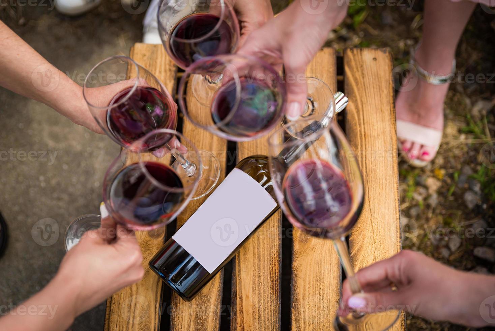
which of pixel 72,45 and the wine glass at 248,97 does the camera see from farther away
pixel 72,45

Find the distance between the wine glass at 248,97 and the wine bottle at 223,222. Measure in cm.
14.0

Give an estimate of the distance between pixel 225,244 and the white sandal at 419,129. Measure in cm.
44.2

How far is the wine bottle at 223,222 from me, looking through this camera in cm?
54.8

